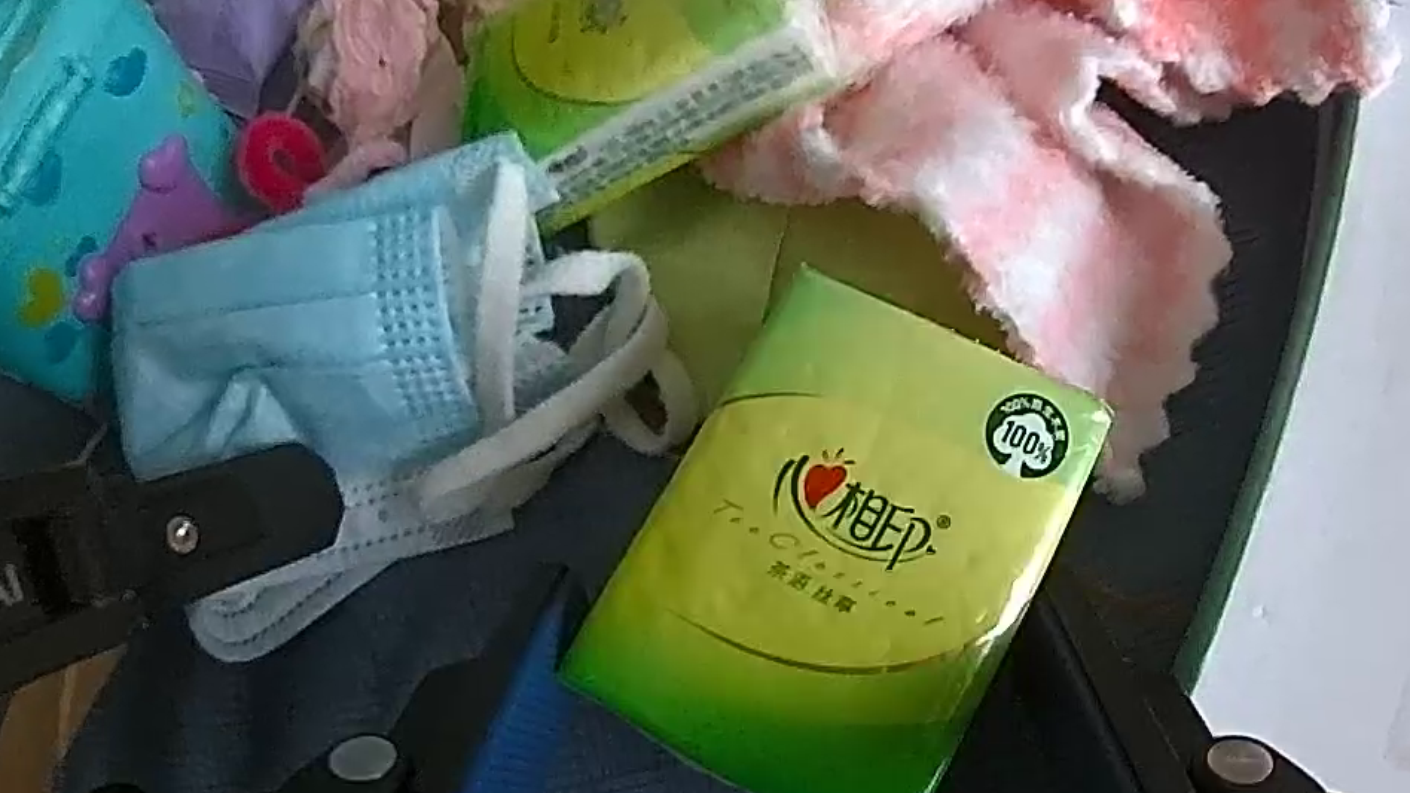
Operator: Is the pixel column number of the pink-and-white fuzzy cloth seen at (x=1041, y=64) higher than that of the image's centre column?
Robot: yes
Operator: To move the pink-and-white fuzzy cloth seen at (x=1041, y=64) off the picture by the shortest route, should it be slid left or right?
Robot: right
